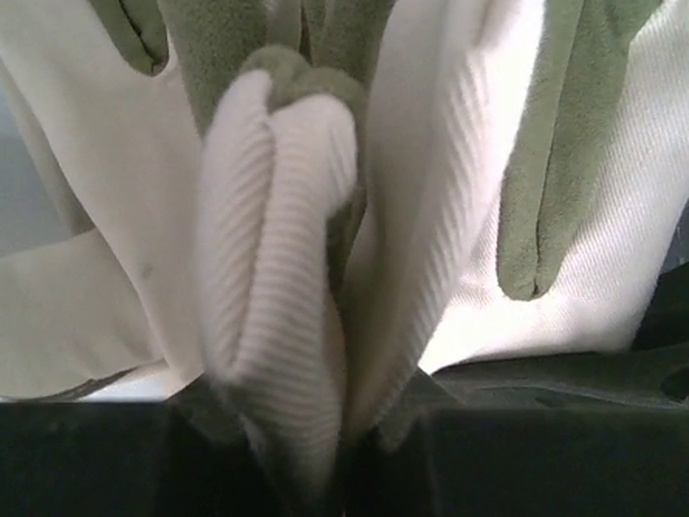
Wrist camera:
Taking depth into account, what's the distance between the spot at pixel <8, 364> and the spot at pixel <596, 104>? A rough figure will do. roughly 17 centimeters
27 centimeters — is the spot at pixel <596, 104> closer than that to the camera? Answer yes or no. yes
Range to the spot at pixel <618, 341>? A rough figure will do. roughly 15 centimeters
